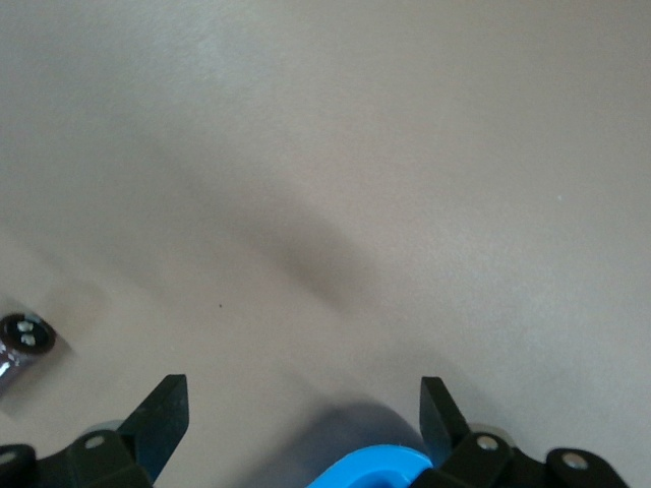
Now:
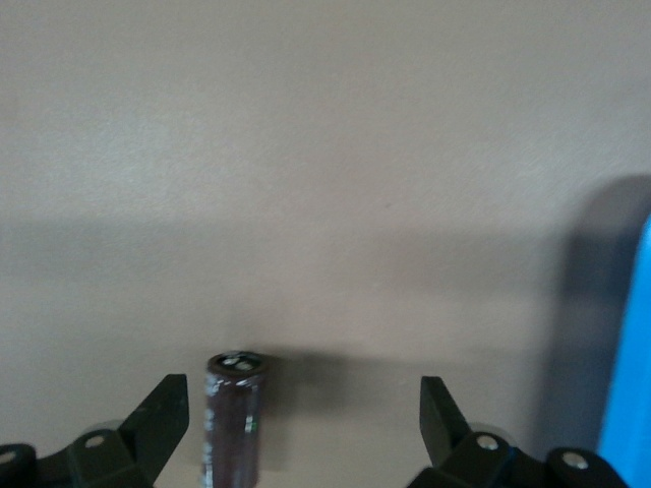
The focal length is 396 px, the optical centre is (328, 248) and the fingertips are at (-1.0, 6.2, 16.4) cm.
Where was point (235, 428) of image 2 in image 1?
out of view
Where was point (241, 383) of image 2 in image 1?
[12, 355]
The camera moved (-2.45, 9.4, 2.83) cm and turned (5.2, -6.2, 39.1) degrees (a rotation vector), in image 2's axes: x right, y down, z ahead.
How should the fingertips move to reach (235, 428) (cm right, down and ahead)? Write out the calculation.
In image 1: out of view, so can't triangulate
Estimated depth ~ 18.0 cm
Right of the camera = (x - centre x) * depth / focal length = (235 - 328) * 18.0 / 396 = -4.2 cm
Down from the camera = (y - centre y) * depth / focal length = (428 - 248) * 18.0 / 396 = 8.2 cm
From the fingertips = (right, down, depth) - fingertips = (-4.2, 8.2, 18.0) - (-1.0, 6.2, 16.4) = (-3.2, 2.0, 1.6) cm
Would closing now pinch that exact spot? no
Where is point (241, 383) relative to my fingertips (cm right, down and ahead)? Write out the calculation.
In image 1: (12, 355)
Lens distortion: small
Corrected for the turn = (12, 355) rotated by (-5.2, 6.2, -39.1) degrees = (204, 546)
Disparity in y = 546 - 383 = 163 px
Pixels from centre = 546 - 248 = 298 px
Depth = (focal length * move down - pixels from centre * move ahead) / disparity = (396 * 9.4 - 298 * 2.83) / 163 = (3722.4 - 843.34) / 163 = 2879.06 / 163 = 17.7 cm
Right of the camera = (x - centre x) * depth / focal length = (241 - 328) * 17.7 / 396 = -3.9 cm
Down from the camera = (y - centre y) * depth / focal length = (383 - 248) * 17.7 / 396 = 6.0 cm
From the fingertips = (right, down, depth) - fingertips = (-3.9, 6.0, 17.7) - (-1.0, 6.2, 16.4) = (-2.9, -0.2, 1.3) cm
Would closing now pinch that exact spot? maybe
